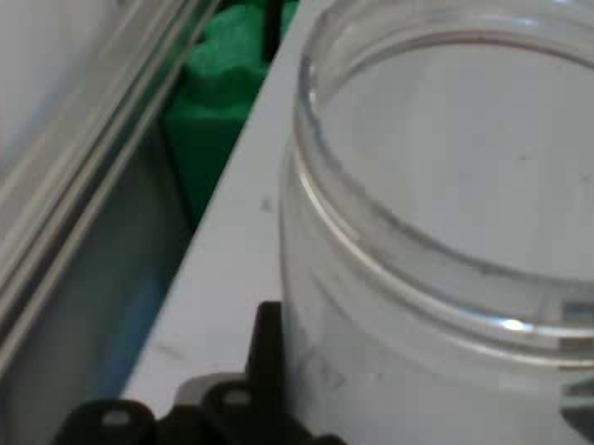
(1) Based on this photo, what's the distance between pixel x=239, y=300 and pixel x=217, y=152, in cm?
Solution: Approx. 36.9 cm.
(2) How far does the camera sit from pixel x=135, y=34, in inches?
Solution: Approx. 35.0 in.
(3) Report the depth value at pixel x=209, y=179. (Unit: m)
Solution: Approx. 0.967 m.
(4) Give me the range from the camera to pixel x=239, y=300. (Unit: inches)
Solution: Approx. 23.1 in.
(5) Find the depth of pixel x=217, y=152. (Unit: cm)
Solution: Approx. 93.6 cm.
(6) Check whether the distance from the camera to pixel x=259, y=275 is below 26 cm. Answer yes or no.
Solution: No.
